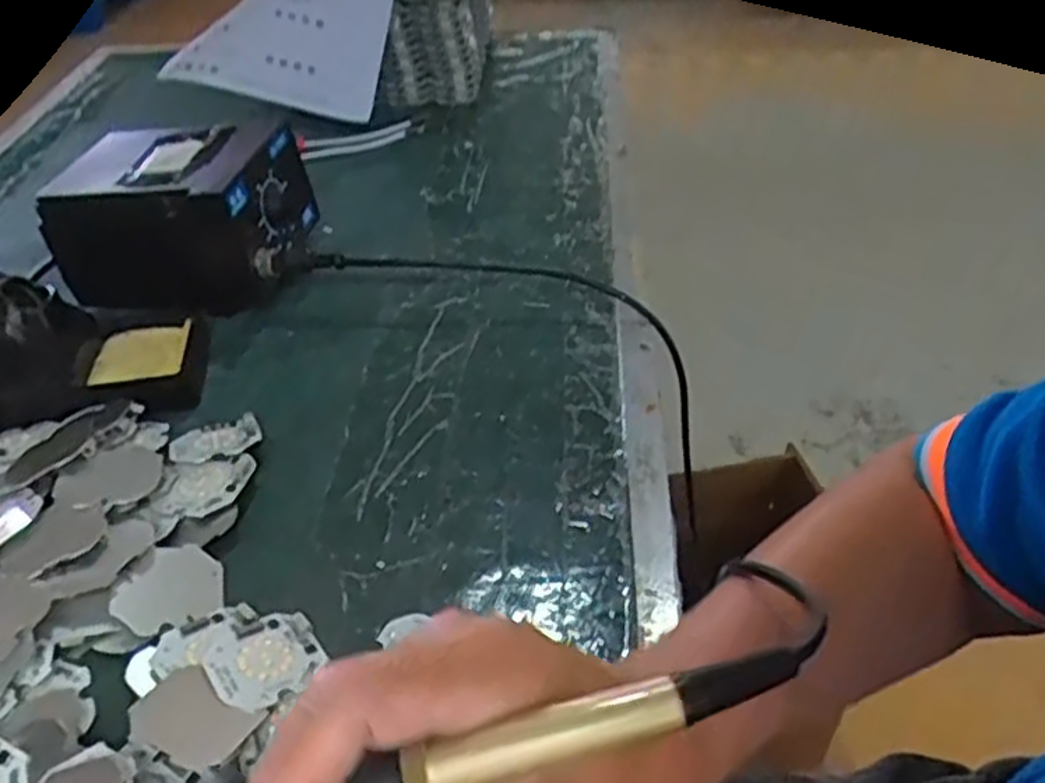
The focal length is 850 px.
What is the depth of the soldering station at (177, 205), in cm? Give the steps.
Edges: (37, 212), (319, 212)
Actual size ≈ 19.5 cm
Size in the image = 319 − 37 = 282 px
Depth = focal length × actual size ÷ size in the image = 850 × 19.5 ÷ 282 = 58.8 cm
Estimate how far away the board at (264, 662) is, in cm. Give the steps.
Edges: (212, 687), (312, 631)
Actual size ≈ 4.9 cm
Size in the image = √((312 − 212)² + (687 − 631)²) = 115 px
Depth = focal length × actual size ÷ size in the image = 850 × 4.9 ÷ 115 = 36.2 cm
